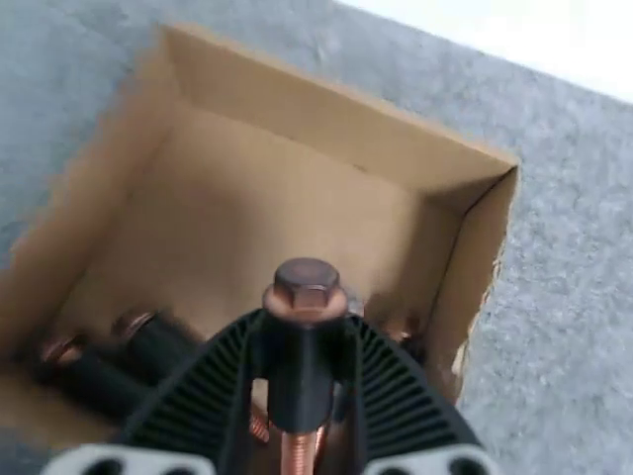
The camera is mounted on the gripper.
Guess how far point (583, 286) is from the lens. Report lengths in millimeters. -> 216 mm.
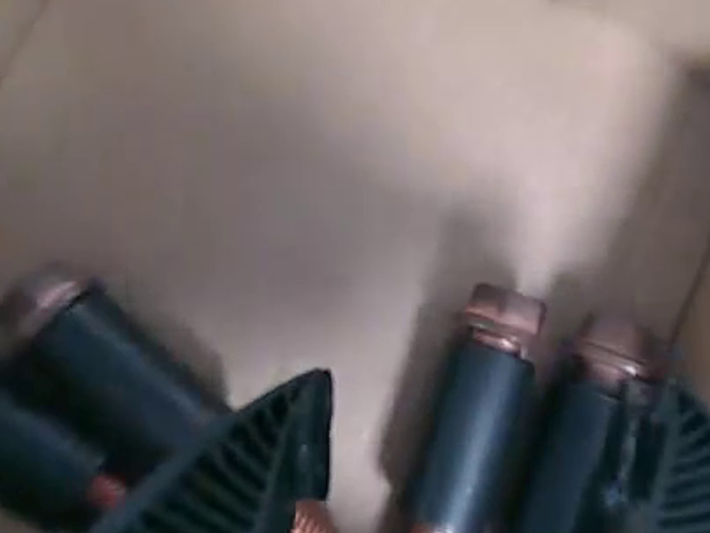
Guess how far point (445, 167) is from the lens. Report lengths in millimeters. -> 169 mm.
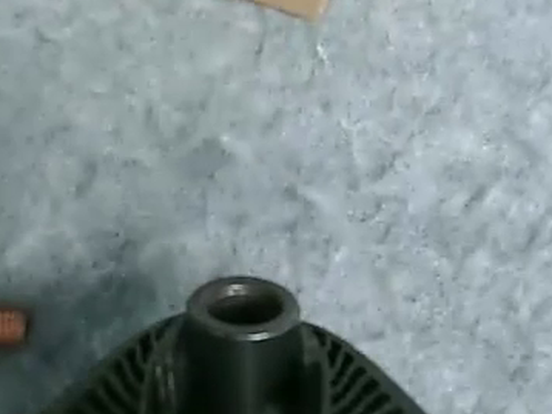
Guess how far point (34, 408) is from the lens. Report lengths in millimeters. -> 161 mm.
